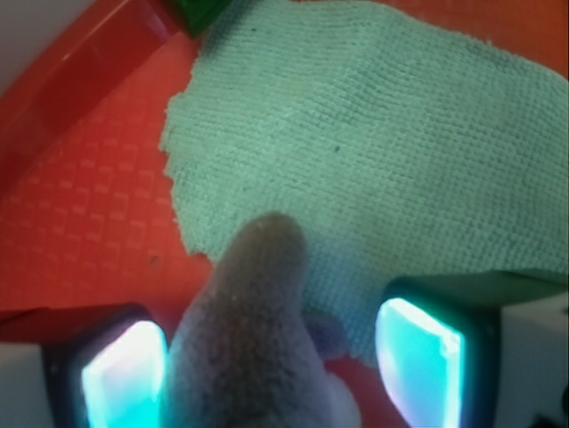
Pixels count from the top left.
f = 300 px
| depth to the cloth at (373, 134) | 8 centimetres |
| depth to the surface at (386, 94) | 8 centimetres |
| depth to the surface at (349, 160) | 8 centimetres |
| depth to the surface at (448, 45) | 8 centimetres |
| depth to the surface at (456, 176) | 7 centimetres |
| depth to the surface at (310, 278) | 8 centimetres |
